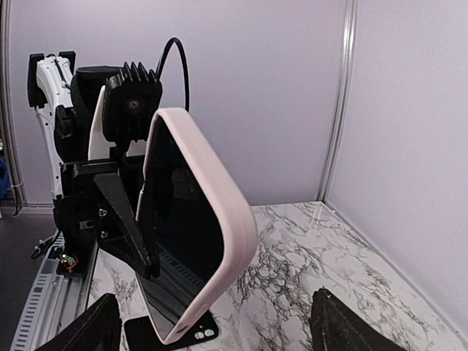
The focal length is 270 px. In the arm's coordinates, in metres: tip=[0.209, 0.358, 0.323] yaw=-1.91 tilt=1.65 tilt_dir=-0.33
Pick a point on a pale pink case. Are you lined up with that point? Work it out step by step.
Pale pink case: pixel (228, 202)
Going straight down, the gripper lands at: (217, 309)
Gap right in the picture ≈ 0.001 m
Gap up in the picture ≈ 0.012 m
Picture right, in the arm's axes = (cos(yaw), sin(yaw)) = (cos(-1.91), sin(-1.91)) = (-0.333, -0.943)
Picture up, in the arm's axes = (-sin(yaw), cos(yaw)) = (0.943, -0.333)
Move = gap right × picture right + gap up × picture up = 0.001 × (-0.333, -0.943) + 0.012 × (0.943, -0.333) = (0.011, -0.005) m
New position = tip + move = (0.209, 0.358) + (0.011, -0.005) = (0.220, 0.353) m
Distance to move = √(0.011² + (-0.005)²) = 0.012 m
Lined up (within 0.02 m)? 0.012 < 0.02, so yes
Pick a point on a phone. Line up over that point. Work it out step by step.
Phone: pixel (197, 214)
Going straight down, the gripper lands at: (217, 309)
Gap right in the picture ≈ -0.010 m
Gap up in the picture ≈ 0.021 m
Picture right, in the arm's axes = (cos(yaw), sin(yaw)) = (cos(-1.91), sin(-1.91)) = (-0.333, -0.943)
Picture up, in the arm's axes = (-sin(yaw), cos(yaw)) = (0.943, -0.333)
Move = gap right × picture right + gap up × picture up = -0.010 × (-0.333, -0.943) + 0.021 × (0.943, -0.333) = (0.023, 0.002) m
New position = tip + move = (0.209, 0.358) + (0.023, 0.002) = (0.232, 0.360) m
Distance to move = √(0.023² + 0.002²) = 0.023 m
Lined up before moving (within 0.02 m)? 0.023 ≥ 0.02, so no
